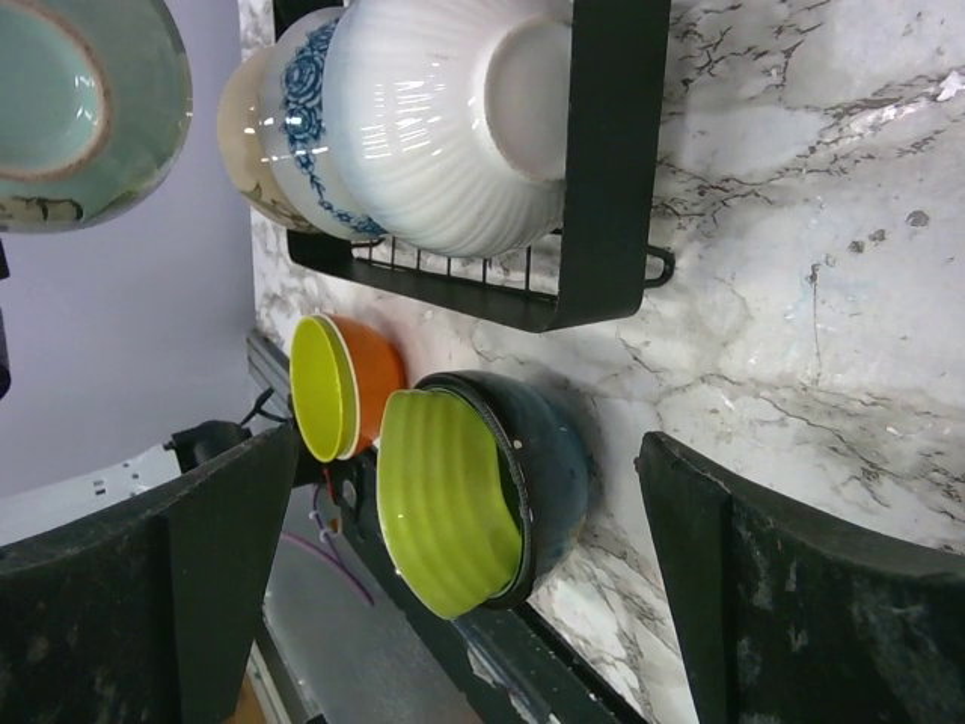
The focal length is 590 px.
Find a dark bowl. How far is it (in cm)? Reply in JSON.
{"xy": [545, 466], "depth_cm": 26.9}
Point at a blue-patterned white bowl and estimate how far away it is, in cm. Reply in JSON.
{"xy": [293, 131], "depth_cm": 27.6}
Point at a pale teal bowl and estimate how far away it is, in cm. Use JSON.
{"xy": [95, 98], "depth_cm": 18.4}
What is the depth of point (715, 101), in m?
0.229
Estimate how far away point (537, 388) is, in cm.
34.6
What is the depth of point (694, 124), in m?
0.238
